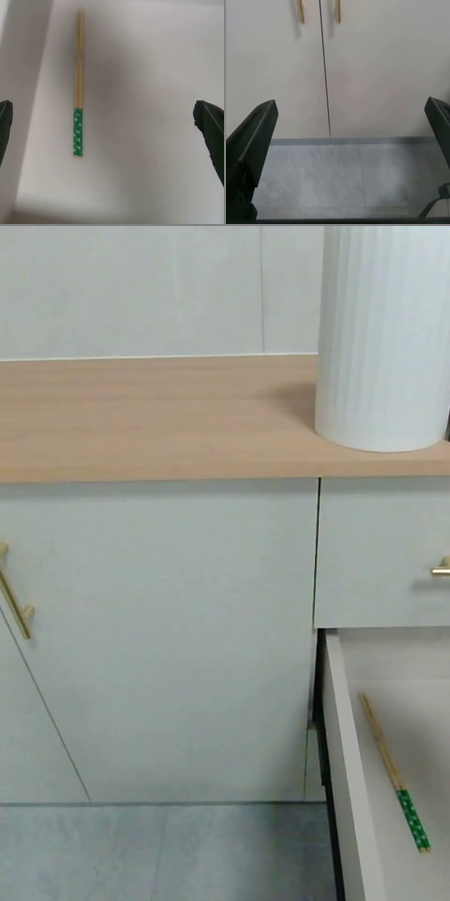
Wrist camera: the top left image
Looking through the camera, pixel (137, 175) is about 14.2 inches away.
From the lens, the drawer floor located at (162, 129) is about 14.6 inches away.
The distance from the camera to the chopsticks located at (79, 91) is 14.6 inches.
The actual distance between the chopsticks located at (79, 91) and the drawer floor located at (162, 129) is close to 5.4 inches.
The distance from the camera to pixel (198, 205) comes out to 14.1 inches.
